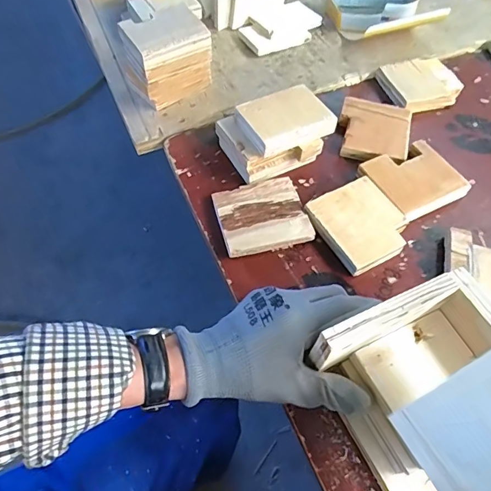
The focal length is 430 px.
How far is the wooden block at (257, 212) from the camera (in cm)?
45.7
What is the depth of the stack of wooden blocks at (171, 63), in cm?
54.8
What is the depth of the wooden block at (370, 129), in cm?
52.6
